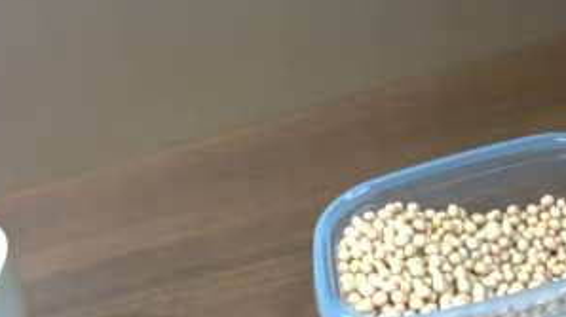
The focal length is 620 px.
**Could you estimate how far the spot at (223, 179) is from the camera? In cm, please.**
55 cm

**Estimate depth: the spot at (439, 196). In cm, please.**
33 cm

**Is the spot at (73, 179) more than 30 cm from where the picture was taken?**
yes

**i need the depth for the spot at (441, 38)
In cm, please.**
59 cm

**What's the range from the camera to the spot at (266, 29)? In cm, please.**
59 cm

